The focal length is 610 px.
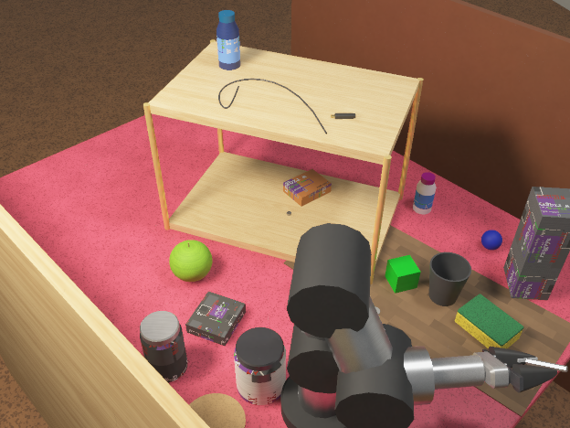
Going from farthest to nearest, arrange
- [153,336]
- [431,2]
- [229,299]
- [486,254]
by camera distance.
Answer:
[431,2] > [486,254] > [229,299] > [153,336]

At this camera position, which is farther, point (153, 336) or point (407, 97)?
point (407, 97)

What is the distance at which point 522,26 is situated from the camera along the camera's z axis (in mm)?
1344

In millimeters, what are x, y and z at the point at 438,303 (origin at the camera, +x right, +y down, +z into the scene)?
(294, 170, 1150)

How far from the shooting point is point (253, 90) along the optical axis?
1155mm

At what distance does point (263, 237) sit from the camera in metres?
1.269

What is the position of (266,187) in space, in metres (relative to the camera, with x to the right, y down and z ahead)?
(-0.043, -0.060, 1.393)

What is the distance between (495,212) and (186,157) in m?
0.750

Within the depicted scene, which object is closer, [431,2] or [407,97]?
[407,97]

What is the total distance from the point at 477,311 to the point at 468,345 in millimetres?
64

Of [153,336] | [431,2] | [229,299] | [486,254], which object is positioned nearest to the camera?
[153,336]

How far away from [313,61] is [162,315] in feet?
1.968

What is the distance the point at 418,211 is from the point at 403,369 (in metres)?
0.624

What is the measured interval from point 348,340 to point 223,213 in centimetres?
61.9

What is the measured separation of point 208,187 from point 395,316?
53.0 cm

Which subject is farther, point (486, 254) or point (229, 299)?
point (486, 254)

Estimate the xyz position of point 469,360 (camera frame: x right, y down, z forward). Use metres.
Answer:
(0.253, 0.201, 0.820)

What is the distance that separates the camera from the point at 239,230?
50.53 inches

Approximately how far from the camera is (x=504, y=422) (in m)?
0.973

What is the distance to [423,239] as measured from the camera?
4.252 feet

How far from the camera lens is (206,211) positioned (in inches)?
52.33

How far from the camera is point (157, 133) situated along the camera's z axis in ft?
5.229

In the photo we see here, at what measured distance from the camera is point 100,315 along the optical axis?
2.211 ft
